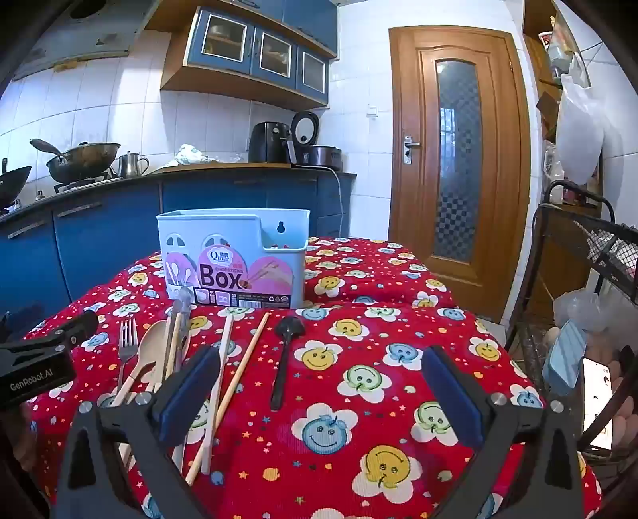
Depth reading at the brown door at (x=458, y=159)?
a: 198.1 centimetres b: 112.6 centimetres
b
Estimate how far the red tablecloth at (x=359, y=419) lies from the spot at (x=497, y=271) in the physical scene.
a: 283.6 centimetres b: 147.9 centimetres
b
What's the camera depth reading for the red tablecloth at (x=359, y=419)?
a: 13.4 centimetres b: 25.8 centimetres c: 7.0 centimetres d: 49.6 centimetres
a
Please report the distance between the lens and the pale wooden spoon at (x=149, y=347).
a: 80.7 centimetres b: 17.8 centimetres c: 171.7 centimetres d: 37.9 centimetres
b
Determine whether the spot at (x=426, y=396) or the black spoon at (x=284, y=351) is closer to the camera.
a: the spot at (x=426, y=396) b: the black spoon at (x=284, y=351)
a
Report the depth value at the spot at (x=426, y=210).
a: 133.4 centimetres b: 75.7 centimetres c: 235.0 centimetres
a
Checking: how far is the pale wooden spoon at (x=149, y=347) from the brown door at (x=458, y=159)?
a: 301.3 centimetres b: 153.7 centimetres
b
